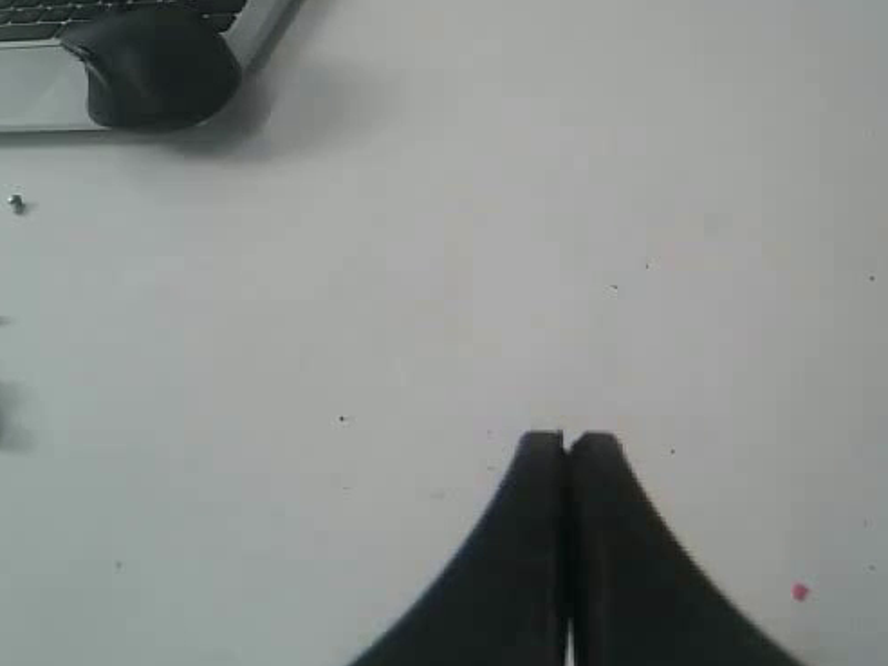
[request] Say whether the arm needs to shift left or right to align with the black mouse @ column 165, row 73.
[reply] Pretty sure it's left.
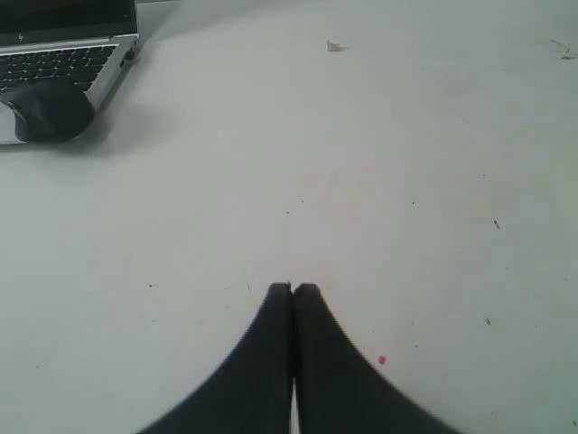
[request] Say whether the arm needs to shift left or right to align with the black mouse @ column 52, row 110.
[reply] Pretty sure it's left.
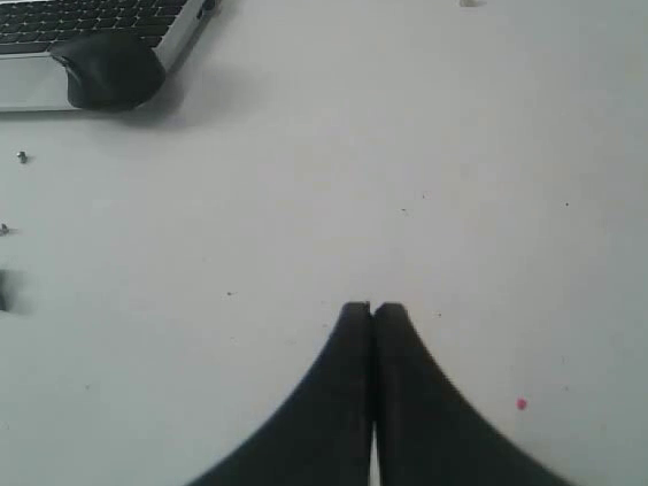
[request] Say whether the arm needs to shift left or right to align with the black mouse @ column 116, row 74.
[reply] Pretty sure it's left.
